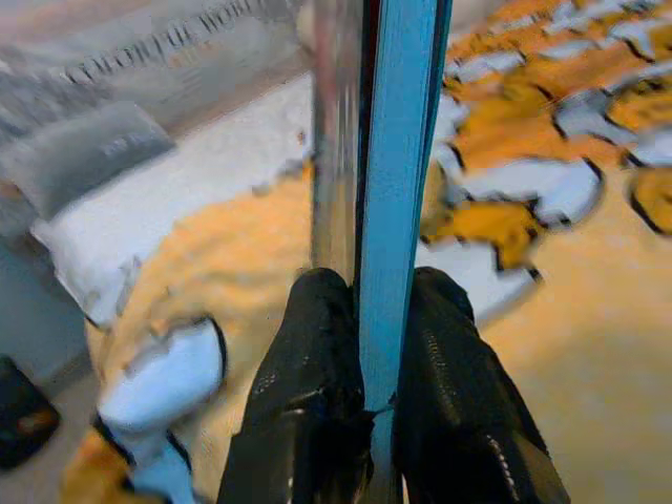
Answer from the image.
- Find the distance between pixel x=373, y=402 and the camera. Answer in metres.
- 0.072 m
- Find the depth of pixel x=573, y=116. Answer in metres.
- 0.468 m
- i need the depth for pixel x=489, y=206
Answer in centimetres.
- 37.5 cm
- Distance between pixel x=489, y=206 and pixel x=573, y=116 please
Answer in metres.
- 0.192 m
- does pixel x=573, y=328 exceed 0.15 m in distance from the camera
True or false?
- True
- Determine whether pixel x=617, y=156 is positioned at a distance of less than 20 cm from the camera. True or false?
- False
